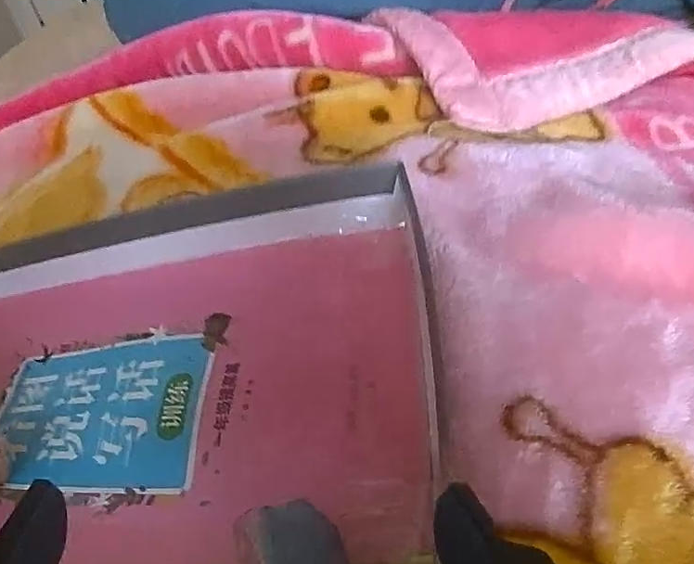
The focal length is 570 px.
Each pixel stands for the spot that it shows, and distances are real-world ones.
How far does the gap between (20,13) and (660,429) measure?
362.2 cm

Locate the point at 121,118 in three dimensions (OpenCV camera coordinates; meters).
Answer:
(-0.193, -0.149, 0.460)

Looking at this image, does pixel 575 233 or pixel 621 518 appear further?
pixel 575 233

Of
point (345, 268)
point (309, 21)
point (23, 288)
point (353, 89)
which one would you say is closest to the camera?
point (345, 268)

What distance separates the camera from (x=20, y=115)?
0.544 meters

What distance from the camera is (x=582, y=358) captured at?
0.706 feet

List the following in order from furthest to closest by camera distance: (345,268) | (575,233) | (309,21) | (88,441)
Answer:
(309,21) > (345,268) > (575,233) > (88,441)

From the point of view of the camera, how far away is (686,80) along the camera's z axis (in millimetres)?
350

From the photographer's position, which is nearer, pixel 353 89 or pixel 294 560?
pixel 294 560

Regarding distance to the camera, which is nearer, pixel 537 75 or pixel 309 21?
pixel 537 75

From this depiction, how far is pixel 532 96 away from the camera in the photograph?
348 mm

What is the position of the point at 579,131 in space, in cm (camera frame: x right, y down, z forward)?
(15.3, -9.9, 34.0)

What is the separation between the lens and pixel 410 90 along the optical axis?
38.1 cm

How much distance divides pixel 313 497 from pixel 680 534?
0.441 ft

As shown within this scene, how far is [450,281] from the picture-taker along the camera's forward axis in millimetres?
260

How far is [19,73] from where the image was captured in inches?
35.90

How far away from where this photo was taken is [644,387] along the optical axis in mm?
200

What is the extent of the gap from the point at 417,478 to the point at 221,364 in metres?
0.105

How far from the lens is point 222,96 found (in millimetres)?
431

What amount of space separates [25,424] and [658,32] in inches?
18.90

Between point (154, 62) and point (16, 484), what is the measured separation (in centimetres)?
40.0

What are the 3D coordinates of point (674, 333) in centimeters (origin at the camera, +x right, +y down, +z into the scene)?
(14.1, 1.7, 21.4)

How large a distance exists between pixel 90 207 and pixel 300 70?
19.4 centimetres
